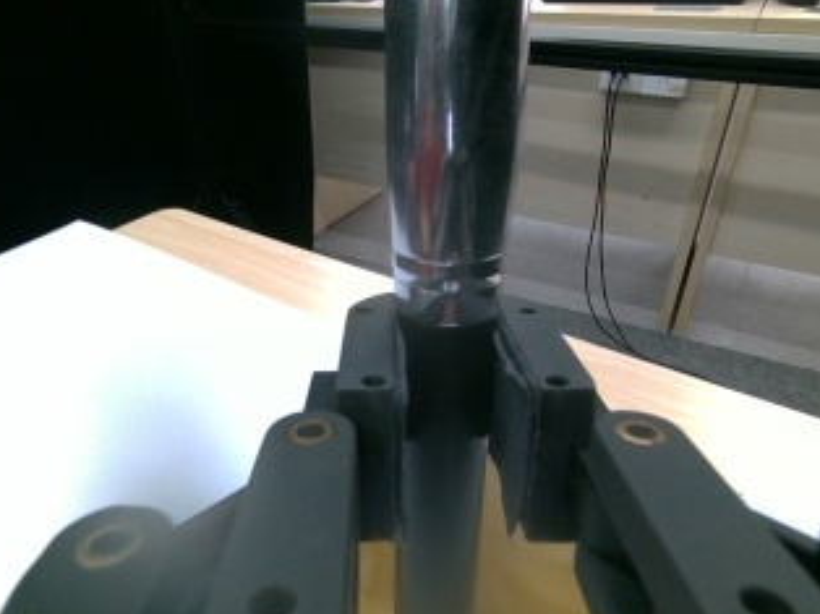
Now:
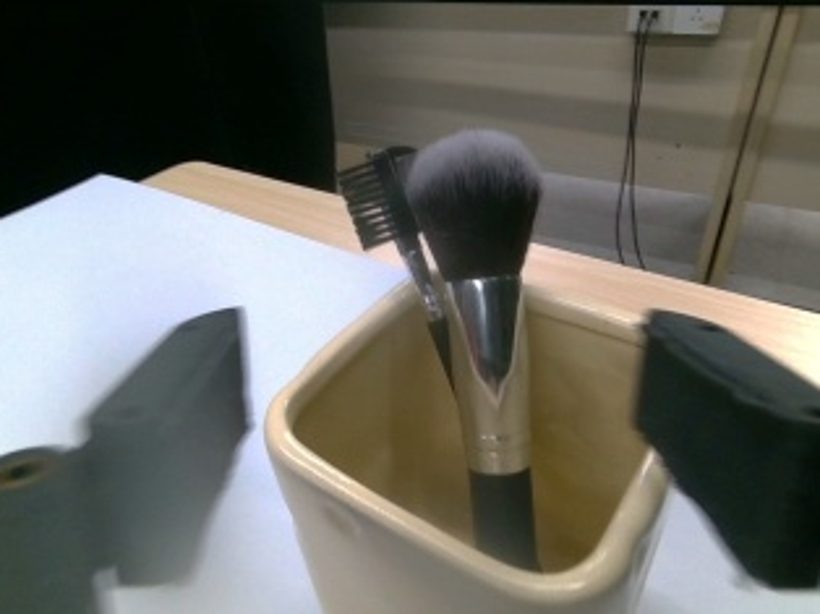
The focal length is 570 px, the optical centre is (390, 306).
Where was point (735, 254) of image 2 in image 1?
[697, 302]
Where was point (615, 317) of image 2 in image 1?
hidden
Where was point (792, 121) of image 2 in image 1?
[751, 181]
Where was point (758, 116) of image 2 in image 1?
[719, 174]
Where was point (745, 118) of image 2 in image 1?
[708, 176]
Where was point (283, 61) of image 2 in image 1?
[265, 99]
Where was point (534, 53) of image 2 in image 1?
hidden
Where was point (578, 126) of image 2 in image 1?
[551, 174]
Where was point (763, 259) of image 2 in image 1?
[724, 309]
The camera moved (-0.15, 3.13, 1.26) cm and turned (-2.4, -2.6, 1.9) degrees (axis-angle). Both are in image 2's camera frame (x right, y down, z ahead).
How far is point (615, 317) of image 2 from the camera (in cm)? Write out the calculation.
Match in image 1: hidden, so can't triangulate
Estimated depth ≈ 14.5 cm
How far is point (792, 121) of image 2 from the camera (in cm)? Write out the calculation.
Match in image 1: (751, 181)
Lens distortion: small
Corrected for the turn = (751, 181) rotated by (2.4, 2.6, -1.9) degrees = (788, 139)
Parallax in y = 139 - 121 = 18 px
Pixels from centre = 139 - 306 = -167 px
Depth = (focal length · move down - pixels from centre · move ahead) / parallax = (570 · 3.13 - (-167) · 1.26) / 18 = (1784.1 - (-210.42)) / 18 = 1994.52 / 18 = 110.8 cm
